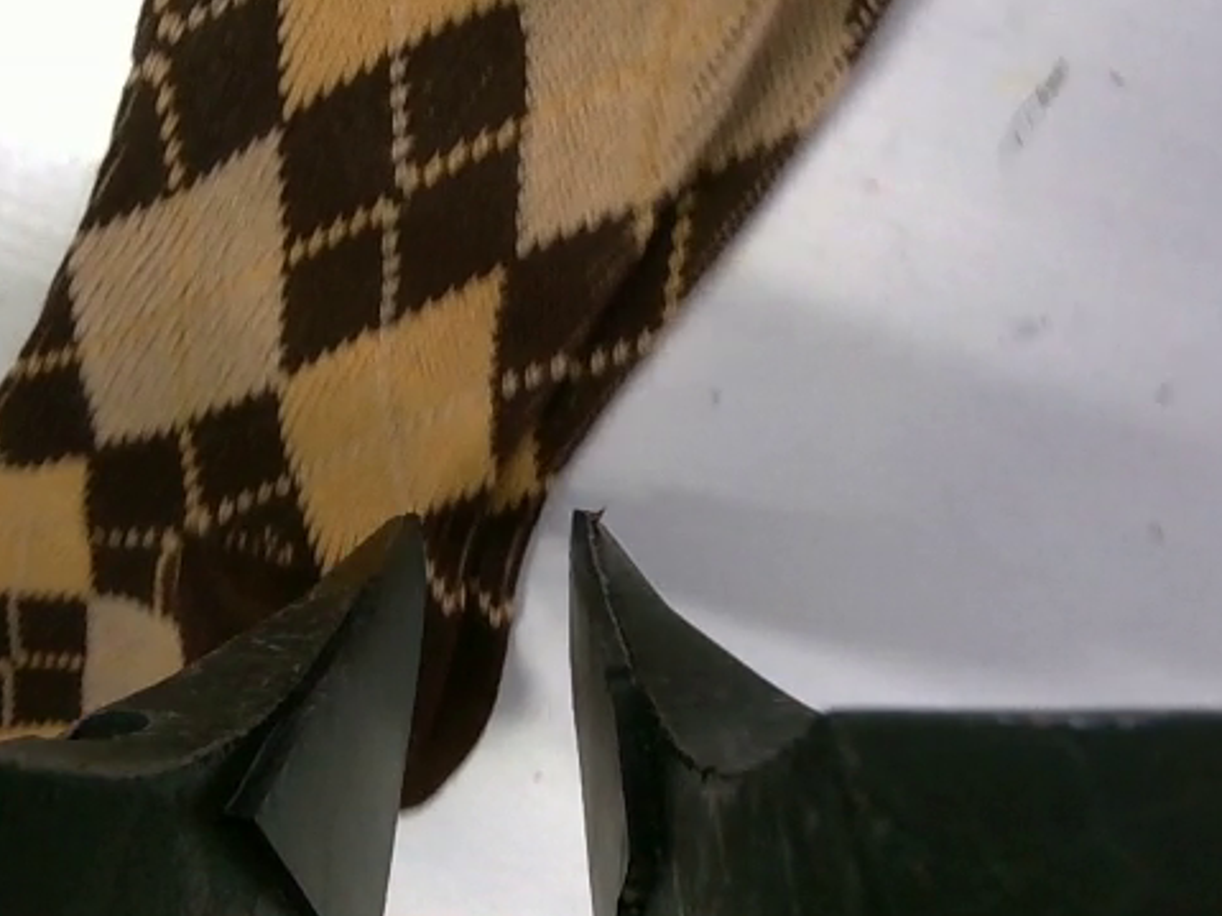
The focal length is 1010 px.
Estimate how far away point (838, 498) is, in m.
0.148
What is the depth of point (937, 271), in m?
0.130
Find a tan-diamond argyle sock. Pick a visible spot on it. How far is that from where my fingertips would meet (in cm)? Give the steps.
Where the fingertips would meet: at (492, 543), depth ~ 14.9 cm
Tan-diamond argyle sock: at (475, 72), depth ~ 13.0 cm
Ahead = object depth - fingertip depth = 13.0 - 14.9 = -1.9 cm
Right of the fingertips ~ -0.2 cm
Down from the fingertips ~ -6.3 cm
Straight-line distance = sqrt(ahead**2 + right**2 + down**2) = sqrt((-1.9)**2 + (-0.2)**2 + (-6.3)**2) = 6.6 cm
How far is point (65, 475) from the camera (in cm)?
17.5
